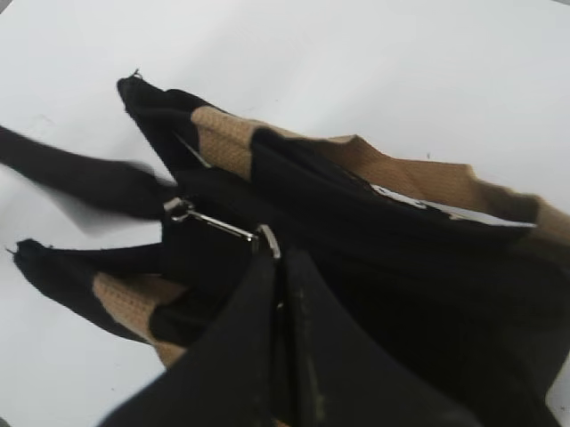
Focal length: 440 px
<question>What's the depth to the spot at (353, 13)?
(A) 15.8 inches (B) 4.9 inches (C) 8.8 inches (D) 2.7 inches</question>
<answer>(A)</answer>
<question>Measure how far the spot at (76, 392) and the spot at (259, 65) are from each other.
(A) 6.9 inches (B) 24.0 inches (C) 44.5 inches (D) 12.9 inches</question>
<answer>(D)</answer>
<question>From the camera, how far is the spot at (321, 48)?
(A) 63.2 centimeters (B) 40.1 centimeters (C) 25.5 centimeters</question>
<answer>(B)</answer>
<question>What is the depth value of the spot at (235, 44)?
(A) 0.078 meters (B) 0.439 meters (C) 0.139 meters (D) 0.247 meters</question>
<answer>(B)</answer>
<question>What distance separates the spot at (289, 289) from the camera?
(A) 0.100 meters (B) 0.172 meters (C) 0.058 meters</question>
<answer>(A)</answer>
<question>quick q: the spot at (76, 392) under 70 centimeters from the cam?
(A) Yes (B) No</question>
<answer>(A)</answer>
